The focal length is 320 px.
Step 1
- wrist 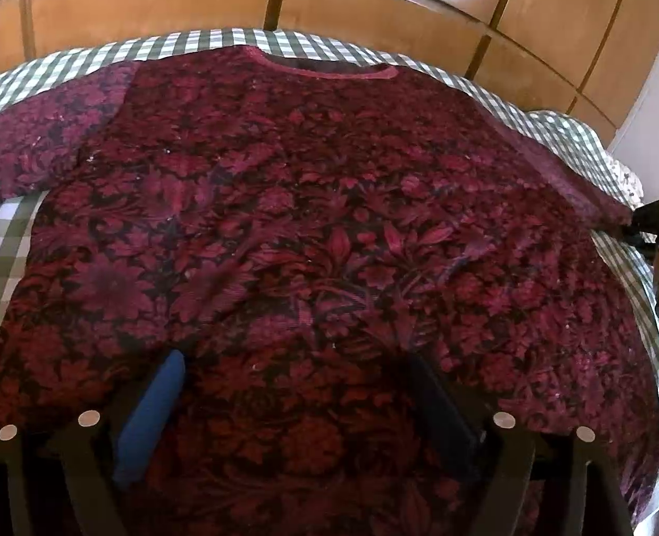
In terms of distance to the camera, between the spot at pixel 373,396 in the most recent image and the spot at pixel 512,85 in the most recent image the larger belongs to the spot at pixel 512,85 in the most recent image.
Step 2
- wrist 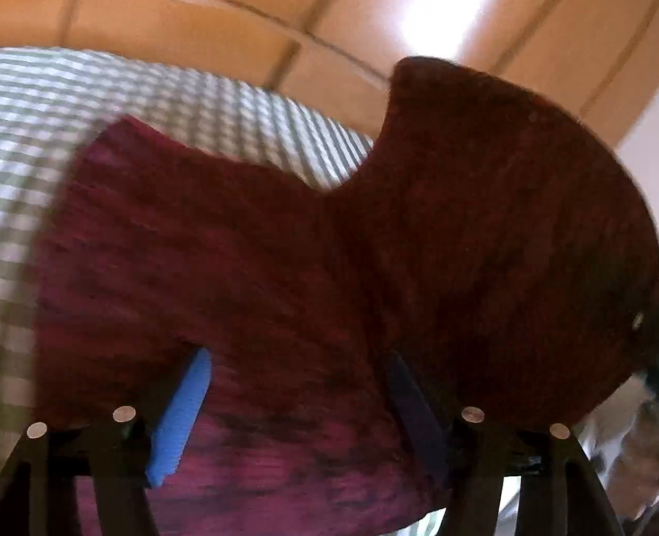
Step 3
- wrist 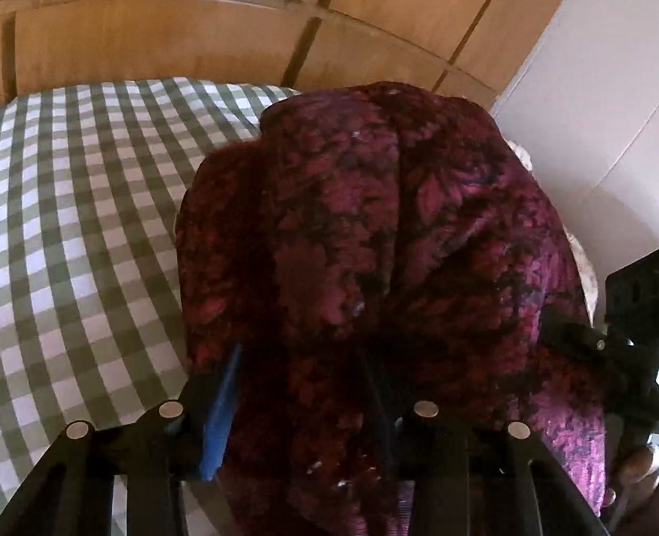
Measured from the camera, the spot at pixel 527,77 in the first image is 0.498 m away.
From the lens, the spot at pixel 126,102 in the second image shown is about 0.255 m away.
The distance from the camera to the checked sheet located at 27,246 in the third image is 0.131 m.
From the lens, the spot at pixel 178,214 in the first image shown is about 0.129 m away.
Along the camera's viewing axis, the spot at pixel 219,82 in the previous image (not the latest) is 0.388 m out.
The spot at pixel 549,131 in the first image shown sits 0.478 m from the camera.
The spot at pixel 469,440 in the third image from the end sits 0.070 m from the camera.
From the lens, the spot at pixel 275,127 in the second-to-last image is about 0.396 m away.
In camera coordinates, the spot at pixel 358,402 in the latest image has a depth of 0.100 m.
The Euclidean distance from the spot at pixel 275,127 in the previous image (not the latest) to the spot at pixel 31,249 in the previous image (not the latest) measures 0.339 m.
